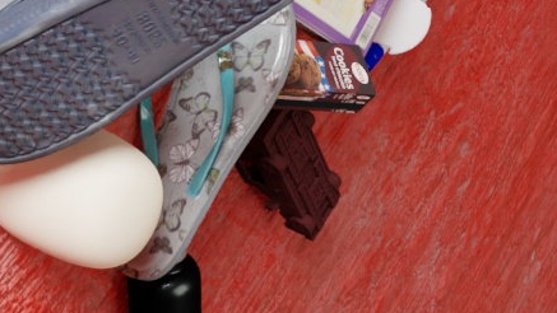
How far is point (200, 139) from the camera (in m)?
0.89
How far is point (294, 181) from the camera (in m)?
1.04
